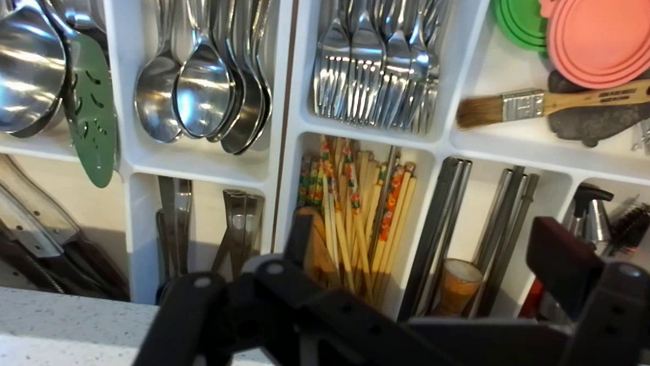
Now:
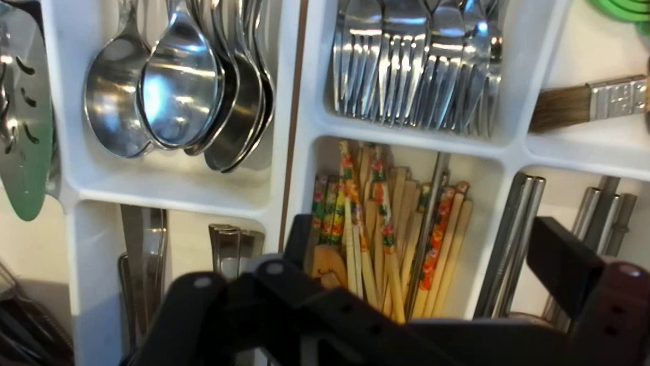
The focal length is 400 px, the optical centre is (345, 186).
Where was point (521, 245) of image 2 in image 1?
[454, 209]
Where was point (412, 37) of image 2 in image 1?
[372, 62]
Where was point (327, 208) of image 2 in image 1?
[310, 180]
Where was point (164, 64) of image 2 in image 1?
[191, 77]
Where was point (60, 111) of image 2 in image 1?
[119, 110]
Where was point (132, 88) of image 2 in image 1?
[168, 94]
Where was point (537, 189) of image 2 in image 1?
[466, 169]
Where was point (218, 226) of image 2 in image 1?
[229, 191]
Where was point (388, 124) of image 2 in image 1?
[353, 123]
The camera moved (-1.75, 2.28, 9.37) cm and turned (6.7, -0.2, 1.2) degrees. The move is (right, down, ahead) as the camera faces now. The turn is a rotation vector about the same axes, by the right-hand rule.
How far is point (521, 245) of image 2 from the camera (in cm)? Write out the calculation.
In image 1: (454, 209)
Lens distortion: small
With the camera's turn undone = (454, 209) rotated by (-6.7, 0.2, -1.2) degrees = (458, 254)
Shift in x = 458 − 521 = -63 px
Pixels from centre = 458 − 345 = 113 px
Depth = (focal length × move right − pixels from centre × move ahead) ÷ shift = (400 × (-1.75) − 113 × 9.37) ÷ (-63) = (-700 − 1058.81) ÷ (-63) = -1758.81 ÷ (-63) = 27.9 cm
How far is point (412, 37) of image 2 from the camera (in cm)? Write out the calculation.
In image 1: (372, 62)
Lens distortion: small
With the camera's turn undone = (372, 62) rotated by (-6.7, 0.2, -1.2) degrees = (371, 111)
Shift in y = 111 − 37 = 74 px
Pixels from centre = 111 − 186 = -75 px
Depth = (focal length × move down − pixels from centre × move ahead) ÷ shift = (400 × 2.28 − (-75) × 9.37) ÷ 74 = (912 − (-702.75)) ÷ 74 = 1614.75 ÷ 74 = 21.8 cm
